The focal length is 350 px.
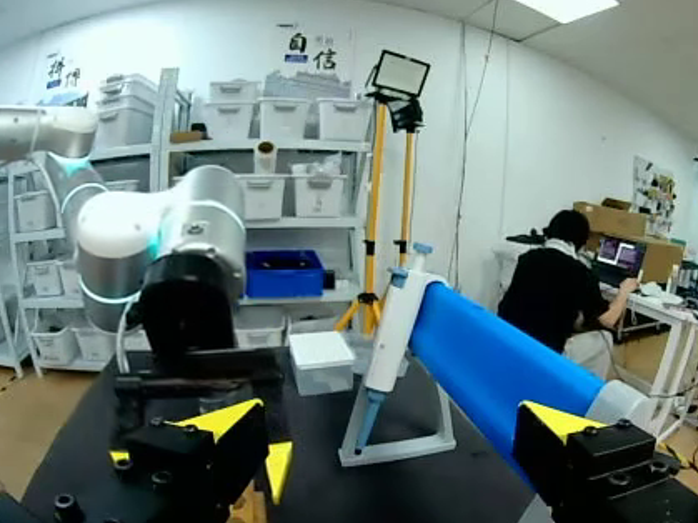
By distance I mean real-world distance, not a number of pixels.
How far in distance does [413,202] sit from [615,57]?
2419 mm

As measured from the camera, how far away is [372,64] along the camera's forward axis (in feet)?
7.42

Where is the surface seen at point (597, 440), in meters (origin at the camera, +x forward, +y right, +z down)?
(0.053, 0.051, 0.037)

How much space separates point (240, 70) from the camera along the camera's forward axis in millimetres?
2088

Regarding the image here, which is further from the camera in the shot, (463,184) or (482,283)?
(482,283)

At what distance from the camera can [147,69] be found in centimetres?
192.5

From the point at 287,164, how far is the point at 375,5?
57.88 inches

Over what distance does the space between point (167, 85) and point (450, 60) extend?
6.674 ft

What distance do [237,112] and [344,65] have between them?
927 millimetres

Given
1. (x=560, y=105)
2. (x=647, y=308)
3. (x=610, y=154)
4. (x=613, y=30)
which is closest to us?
(x=647, y=308)

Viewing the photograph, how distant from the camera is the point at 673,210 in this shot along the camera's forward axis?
128.58 inches

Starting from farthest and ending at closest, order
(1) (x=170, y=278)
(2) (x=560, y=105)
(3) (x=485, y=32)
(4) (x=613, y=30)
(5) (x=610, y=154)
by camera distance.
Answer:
(5) (x=610, y=154) > (2) (x=560, y=105) > (3) (x=485, y=32) > (4) (x=613, y=30) > (1) (x=170, y=278)

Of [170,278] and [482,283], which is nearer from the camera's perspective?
[170,278]

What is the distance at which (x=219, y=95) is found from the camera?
1.72 m

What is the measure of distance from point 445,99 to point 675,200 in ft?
12.63

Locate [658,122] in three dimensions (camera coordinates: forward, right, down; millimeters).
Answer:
(2943, 3893, -1926)

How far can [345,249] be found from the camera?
2.49 m

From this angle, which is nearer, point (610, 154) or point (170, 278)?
point (170, 278)

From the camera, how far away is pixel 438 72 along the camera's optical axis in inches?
93.08

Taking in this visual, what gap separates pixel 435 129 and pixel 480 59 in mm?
794

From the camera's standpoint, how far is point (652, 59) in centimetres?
181.7

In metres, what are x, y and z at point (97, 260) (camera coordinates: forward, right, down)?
(0.306, -0.271, -0.006)

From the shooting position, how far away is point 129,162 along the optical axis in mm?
1973
